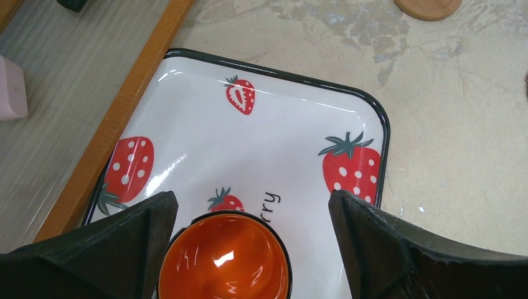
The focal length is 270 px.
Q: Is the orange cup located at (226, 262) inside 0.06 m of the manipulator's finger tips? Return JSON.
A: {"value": false}
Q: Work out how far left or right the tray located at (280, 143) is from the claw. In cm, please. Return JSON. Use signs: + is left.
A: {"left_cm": -2.1}
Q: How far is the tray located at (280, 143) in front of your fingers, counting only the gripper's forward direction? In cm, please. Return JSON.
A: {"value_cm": 11.2}
